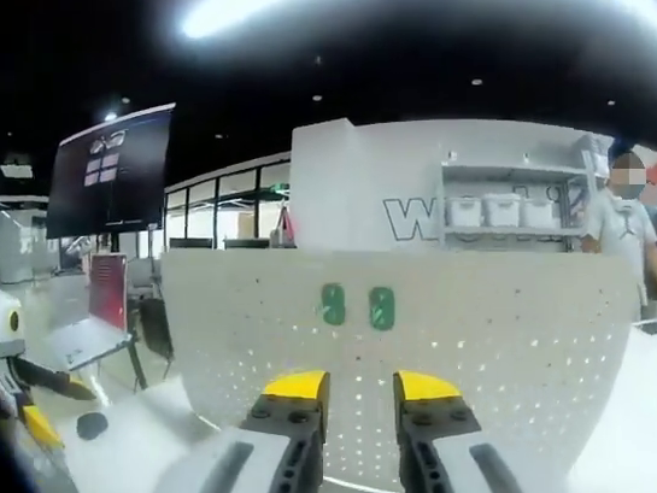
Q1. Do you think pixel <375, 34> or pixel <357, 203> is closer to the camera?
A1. pixel <375, 34>

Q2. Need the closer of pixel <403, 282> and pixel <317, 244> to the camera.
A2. pixel <403, 282>

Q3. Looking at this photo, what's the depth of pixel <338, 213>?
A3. around 2.79 meters

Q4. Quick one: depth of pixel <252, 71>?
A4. around 1.95 meters

